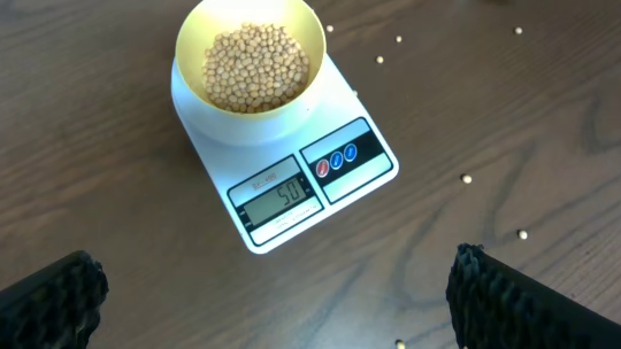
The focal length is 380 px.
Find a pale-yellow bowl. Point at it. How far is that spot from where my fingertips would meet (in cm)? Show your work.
Where the fingertips would meet: pixel (273, 274), depth ≈ 9.5 cm
Pale-yellow bowl: pixel (258, 4), depth ≈ 32.8 cm
Forward = object depth - fingertip depth = 32.8 - 9.5 = 23.3 cm
Right of the fingertips ≈ -1.6 cm
Down from the fingertips ≈ -15.6 cm
Total distance = sqrt(forward^2 + right^2 + down^2) = sqrt(23.3^2 + (-1.6)^2 + (-15.6)^2) = 28.1 cm
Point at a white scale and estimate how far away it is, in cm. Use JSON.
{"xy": [291, 178], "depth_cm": 32.7}
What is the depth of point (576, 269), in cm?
31.3
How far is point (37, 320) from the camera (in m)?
0.072
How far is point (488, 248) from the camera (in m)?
0.321
